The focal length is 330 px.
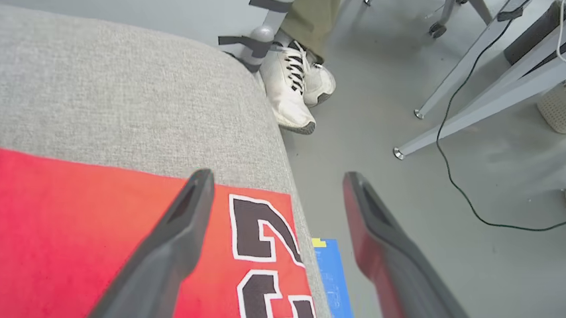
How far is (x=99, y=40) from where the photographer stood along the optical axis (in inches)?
10.53

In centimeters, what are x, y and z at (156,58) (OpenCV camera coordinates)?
(-11.7, -9.3, 29.3)

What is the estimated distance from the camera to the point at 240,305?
207 mm

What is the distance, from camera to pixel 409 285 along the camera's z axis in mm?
71

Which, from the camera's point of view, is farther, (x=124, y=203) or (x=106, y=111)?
(x=106, y=111)

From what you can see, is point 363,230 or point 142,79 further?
point 142,79

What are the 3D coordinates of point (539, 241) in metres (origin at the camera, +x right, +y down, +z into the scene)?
(0.761, 0.245, 0.992)

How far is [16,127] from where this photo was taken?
19.4 cm

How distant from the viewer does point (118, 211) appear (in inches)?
7.80

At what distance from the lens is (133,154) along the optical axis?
0.23 metres

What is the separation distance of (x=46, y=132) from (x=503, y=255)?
1064mm

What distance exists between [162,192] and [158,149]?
0.122ft

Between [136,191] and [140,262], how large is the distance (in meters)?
0.15

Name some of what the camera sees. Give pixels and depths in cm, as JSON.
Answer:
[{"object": "shirt", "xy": [9, 256], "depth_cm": 15.9}]

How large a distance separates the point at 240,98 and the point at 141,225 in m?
0.17

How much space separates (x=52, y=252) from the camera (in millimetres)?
169

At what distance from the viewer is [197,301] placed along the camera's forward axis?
196 mm

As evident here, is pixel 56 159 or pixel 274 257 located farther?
pixel 274 257
